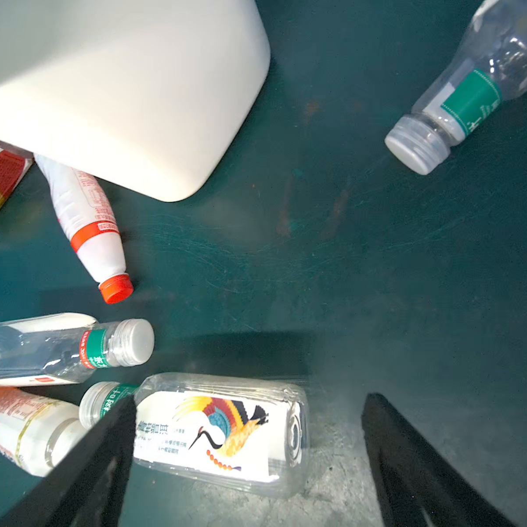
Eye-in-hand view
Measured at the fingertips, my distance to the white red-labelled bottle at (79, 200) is 304 millimeters.
